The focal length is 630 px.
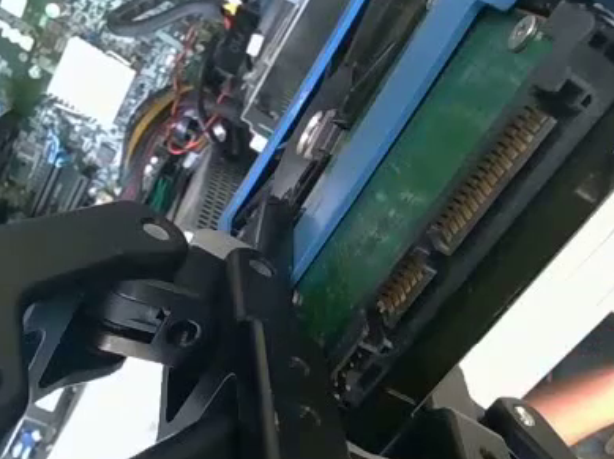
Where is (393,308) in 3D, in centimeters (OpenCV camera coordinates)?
(1.5, 1.4, 11.0)

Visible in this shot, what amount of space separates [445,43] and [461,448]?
72 mm

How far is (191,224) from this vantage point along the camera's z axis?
12.30 inches

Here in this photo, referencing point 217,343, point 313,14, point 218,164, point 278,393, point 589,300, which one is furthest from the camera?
point 589,300

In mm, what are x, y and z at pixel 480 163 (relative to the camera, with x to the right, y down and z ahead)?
(28, -11, 102)

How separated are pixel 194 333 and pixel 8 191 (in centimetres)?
39.3

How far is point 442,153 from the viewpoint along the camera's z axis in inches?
4.34

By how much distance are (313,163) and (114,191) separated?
1.037ft

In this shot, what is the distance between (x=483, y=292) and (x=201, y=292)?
4.9 centimetres

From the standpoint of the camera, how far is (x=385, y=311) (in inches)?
4.35

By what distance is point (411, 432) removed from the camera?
11.0 centimetres

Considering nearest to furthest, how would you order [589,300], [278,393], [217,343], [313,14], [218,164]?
[278,393], [217,343], [313,14], [218,164], [589,300]

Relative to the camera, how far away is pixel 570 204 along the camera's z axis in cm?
9.5

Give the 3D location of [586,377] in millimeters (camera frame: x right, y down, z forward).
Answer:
(320, 170, 705)

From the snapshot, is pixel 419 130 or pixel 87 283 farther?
pixel 419 130

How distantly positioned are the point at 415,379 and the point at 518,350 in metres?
0.48

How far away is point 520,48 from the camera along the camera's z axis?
10.1cm

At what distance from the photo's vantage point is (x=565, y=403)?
2.330 ft

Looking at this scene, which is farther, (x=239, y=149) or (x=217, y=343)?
(x=239, y=149)

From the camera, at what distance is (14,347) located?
0.07 metres

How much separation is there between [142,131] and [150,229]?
0.27 m

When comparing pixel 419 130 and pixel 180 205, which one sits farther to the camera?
pixel 180 205

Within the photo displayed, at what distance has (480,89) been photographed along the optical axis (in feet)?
0.35
